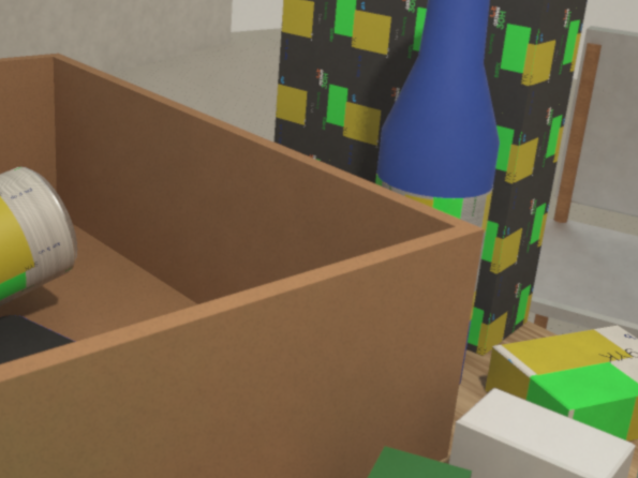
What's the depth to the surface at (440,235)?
40.9 centimetres
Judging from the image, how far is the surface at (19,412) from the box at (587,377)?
30.8 centimetres
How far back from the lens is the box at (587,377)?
49.1 centimetres
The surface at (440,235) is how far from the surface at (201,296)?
21.6 centimetres
